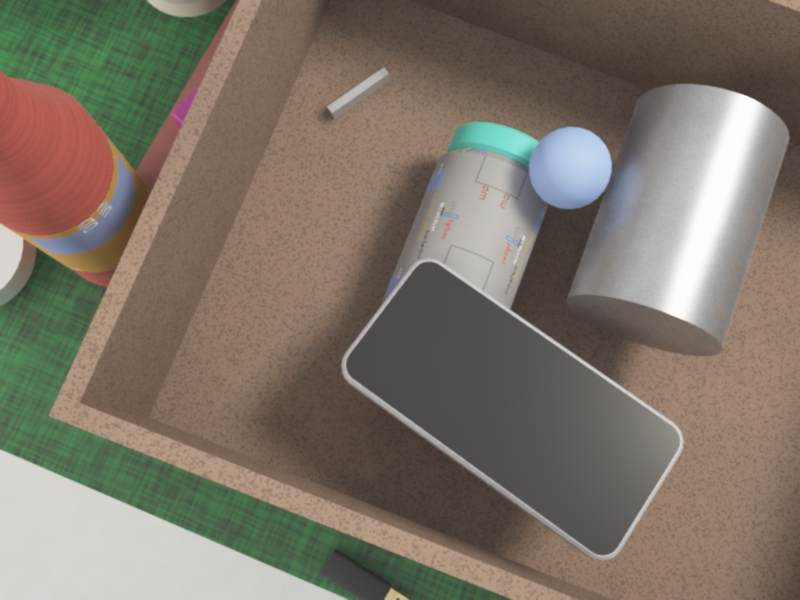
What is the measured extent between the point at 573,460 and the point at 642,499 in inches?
1.38

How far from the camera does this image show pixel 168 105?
51.6 centimetres

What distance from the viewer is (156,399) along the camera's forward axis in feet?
1.580

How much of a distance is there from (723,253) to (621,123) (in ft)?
0.465

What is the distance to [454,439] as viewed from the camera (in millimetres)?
405

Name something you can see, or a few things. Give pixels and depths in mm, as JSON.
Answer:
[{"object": "mug", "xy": [680, 219], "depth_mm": 405}, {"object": "phone", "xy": [514, 408], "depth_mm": 410}]

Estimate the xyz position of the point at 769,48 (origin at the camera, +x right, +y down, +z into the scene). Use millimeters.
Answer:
(184, -125, 443)

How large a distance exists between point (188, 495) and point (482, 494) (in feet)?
0.519

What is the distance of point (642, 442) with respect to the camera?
40.8 cm

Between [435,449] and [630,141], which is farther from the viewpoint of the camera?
[435,449]

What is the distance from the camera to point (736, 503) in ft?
1.582

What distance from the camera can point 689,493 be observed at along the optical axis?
482 millimetres

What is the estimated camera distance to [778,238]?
51.0 centimetres

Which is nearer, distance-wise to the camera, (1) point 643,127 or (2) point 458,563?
(2) point 458,563

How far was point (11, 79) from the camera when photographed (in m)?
0.332

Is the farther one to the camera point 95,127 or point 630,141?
point 630,141

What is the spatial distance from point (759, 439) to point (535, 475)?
162 mm

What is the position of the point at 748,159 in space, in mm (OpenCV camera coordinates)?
(162, -65, 413)
